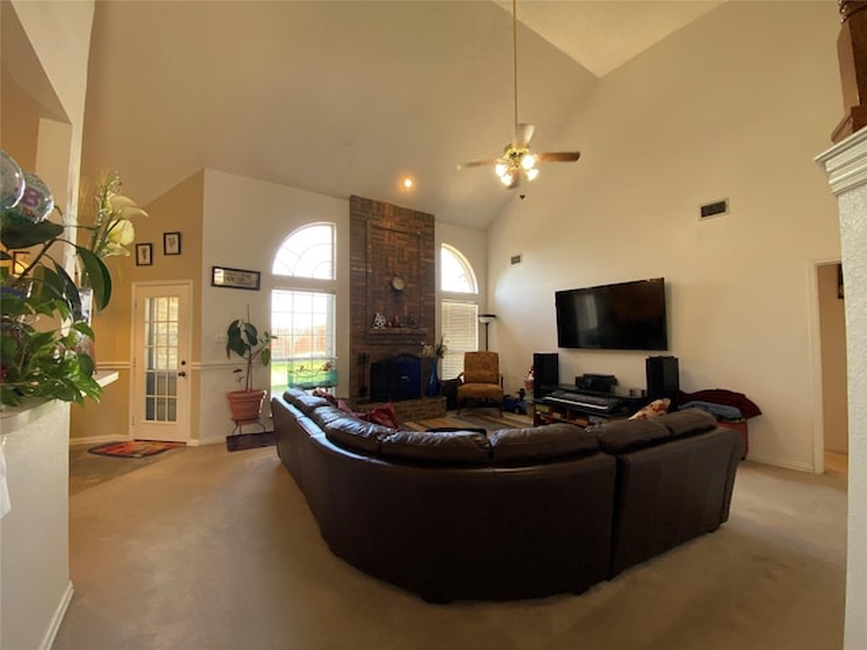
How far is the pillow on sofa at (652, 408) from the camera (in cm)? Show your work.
Endpoints: (628, 417), (669, 407)
True size ≈ 36.8 cm
Size in the image = √((669 - 628)² + (417 - 407)²) = 42 px
Focal length ≈ 370 px
Distance = focal length × true size / size in the image = 370 × 36.8 / 42 = 324.2 cm
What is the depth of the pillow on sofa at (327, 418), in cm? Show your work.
Endpoints: (309, 413), (352, 418)
True size ≈ 29.6 cm
Size in the image = √((352 - 309)² + (418 - 413)²) = 43 px
Distance = focal length × true size / size in the image = 370 × 29.6 / 43 = 254.7 cm
